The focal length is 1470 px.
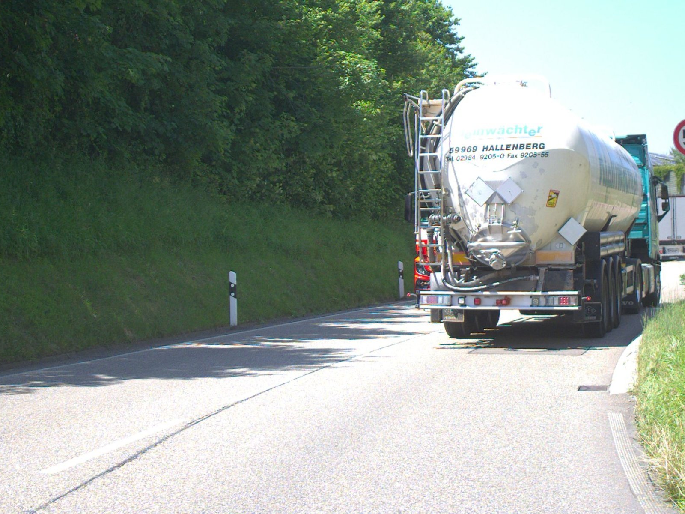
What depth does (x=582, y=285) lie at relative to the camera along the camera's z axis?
20263 millimetres

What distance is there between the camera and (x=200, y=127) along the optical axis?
113 feet

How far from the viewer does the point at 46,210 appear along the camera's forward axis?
998 inches

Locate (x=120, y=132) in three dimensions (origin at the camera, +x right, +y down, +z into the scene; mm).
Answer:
(-5027, -2781, 33163)

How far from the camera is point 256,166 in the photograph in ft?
125

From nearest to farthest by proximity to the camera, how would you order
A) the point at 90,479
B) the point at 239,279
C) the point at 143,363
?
the point at 90,479
the point at 143,363
the point at 239,279

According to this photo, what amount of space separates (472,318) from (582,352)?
2.85 metres

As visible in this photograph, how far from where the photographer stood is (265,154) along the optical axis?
3819 centimetres

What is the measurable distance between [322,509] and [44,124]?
765 inches

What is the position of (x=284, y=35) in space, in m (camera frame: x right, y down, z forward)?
(-1.50, -5.71, 38.07)

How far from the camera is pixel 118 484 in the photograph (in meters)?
9.33

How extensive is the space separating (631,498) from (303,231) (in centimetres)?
2974

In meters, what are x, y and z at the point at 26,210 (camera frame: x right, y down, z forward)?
(-5.34, -0.79, 24.77)

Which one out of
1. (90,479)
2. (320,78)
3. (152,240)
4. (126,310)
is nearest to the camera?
(90,479)

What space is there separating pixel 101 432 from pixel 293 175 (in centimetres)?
2790

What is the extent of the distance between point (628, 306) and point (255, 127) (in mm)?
16068

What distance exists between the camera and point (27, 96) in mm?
29545

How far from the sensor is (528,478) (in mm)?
9558

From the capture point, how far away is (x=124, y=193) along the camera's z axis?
3005cm

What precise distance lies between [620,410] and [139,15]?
2266 centimetres

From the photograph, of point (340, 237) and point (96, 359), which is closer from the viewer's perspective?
point (96, 359)

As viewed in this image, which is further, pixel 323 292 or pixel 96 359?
pixel 323 292

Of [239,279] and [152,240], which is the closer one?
[152,240]
